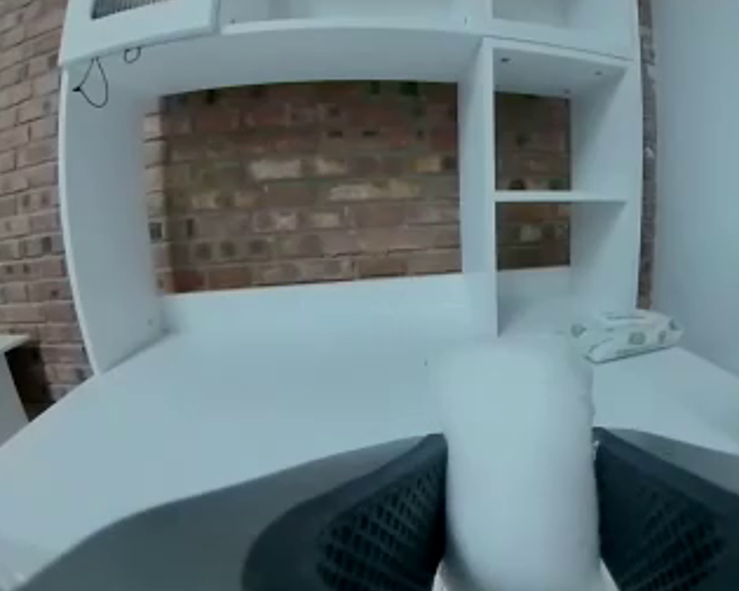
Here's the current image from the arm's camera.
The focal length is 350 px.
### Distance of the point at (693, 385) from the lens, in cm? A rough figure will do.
approx. 32 cm

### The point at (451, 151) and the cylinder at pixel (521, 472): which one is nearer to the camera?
the cylinder at pixel (521, 472)

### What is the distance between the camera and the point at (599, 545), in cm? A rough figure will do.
approx. 7 cm

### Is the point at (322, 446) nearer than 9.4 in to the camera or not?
no

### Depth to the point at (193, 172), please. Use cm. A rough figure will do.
approx. 79 cm

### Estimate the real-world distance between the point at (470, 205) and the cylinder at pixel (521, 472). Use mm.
approx. 579 mm

